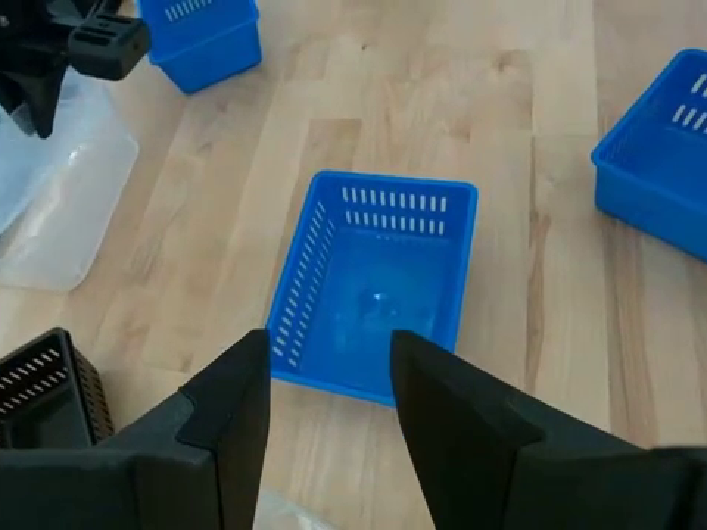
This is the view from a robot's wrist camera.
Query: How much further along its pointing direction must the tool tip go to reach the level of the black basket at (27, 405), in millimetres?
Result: about 218 millimetres
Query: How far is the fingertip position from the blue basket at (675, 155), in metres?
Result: about 0.367 metres
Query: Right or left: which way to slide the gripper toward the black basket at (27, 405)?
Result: left
